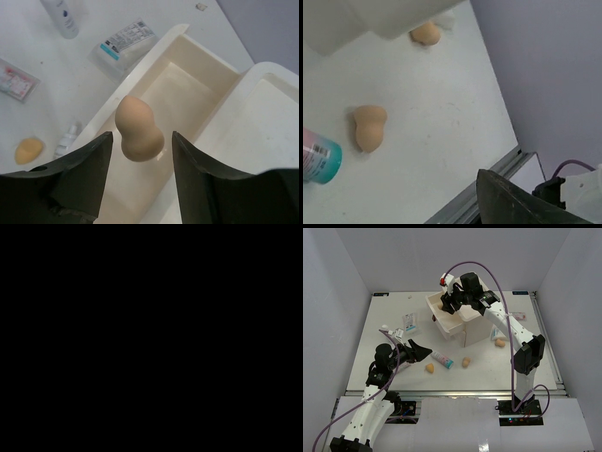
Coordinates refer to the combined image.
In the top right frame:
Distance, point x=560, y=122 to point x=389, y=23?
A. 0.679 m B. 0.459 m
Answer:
A.
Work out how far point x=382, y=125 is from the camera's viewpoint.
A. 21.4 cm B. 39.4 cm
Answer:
B.
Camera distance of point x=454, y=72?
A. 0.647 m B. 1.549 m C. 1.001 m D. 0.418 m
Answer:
A.
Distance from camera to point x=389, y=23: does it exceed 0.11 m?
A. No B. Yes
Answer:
B.
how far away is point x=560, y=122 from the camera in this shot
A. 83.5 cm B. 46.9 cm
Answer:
A.
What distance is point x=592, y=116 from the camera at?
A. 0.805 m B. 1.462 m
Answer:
A.
